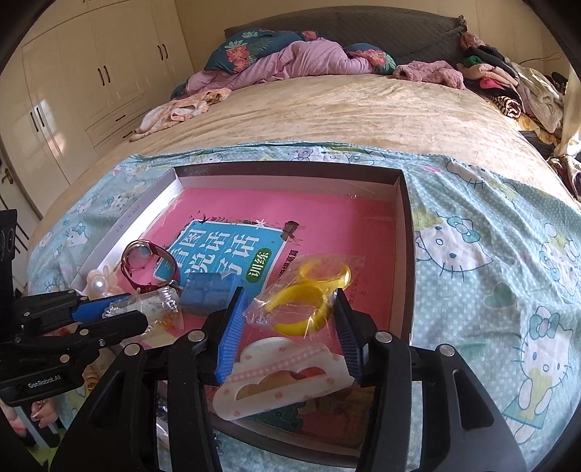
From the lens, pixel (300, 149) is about 318 mm away.
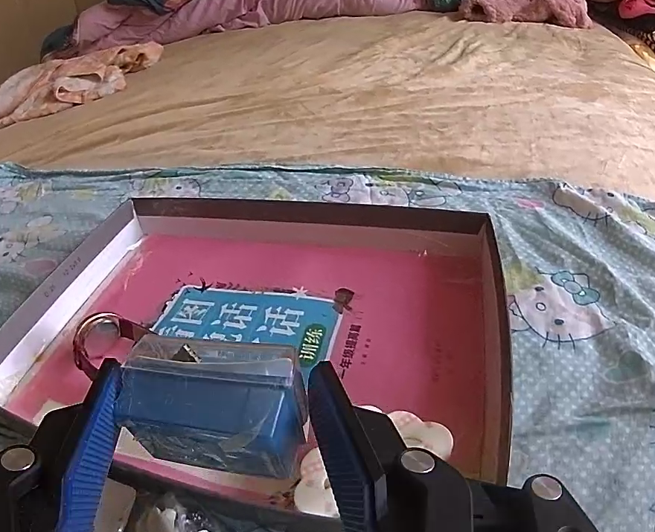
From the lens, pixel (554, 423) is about 219 mm away.
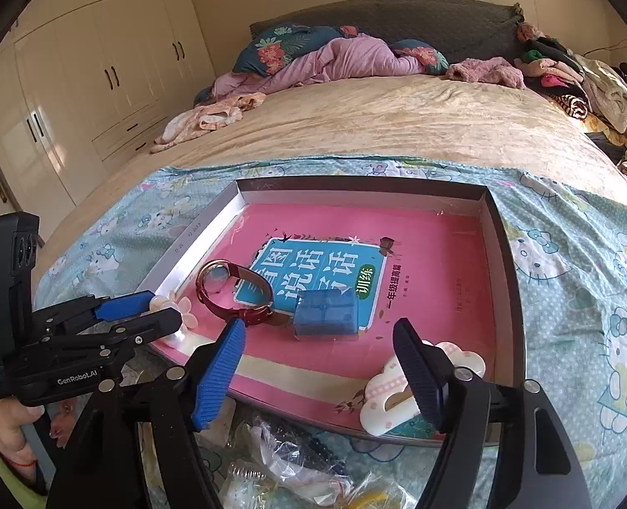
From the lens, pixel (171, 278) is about 238 mm away.
